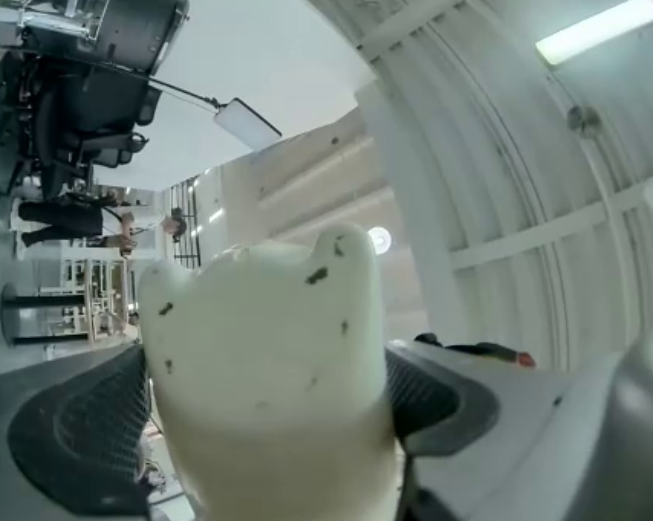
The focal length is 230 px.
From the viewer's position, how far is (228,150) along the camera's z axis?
302.8 cm

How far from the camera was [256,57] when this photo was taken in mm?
1342

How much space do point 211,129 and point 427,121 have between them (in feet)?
7.773

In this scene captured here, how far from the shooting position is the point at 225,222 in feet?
23.323

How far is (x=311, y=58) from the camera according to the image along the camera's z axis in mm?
1362

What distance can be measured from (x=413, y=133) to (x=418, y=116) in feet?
0.489

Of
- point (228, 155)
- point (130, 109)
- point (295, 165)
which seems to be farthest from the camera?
point (295, 165)

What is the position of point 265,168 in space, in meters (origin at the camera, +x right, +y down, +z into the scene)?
(-2.040, -3.207, 7.428)

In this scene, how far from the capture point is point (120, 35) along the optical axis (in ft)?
1.945

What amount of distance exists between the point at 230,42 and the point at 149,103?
0.794m

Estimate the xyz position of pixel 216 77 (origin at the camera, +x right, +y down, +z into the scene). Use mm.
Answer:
(-845, -1547, 1421)

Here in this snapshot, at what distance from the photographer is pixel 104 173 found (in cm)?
230.8

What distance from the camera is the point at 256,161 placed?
300.44 inches

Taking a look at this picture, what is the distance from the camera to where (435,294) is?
4.943 feet

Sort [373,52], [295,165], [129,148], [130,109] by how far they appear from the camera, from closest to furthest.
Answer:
1. [130,109]
2. [129,148]
3. [373,52]
4. [295,165]

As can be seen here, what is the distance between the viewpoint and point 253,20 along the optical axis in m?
0.987

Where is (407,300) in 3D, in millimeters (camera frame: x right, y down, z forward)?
(1829, 898, 5322)

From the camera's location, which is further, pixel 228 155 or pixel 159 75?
pixel 228 155

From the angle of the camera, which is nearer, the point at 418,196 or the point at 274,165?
the point at 418,196

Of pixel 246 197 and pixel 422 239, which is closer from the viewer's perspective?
pixel 422 239

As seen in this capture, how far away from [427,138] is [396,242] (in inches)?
151.17

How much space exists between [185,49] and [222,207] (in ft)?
21.936

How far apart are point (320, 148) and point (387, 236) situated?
3383mm
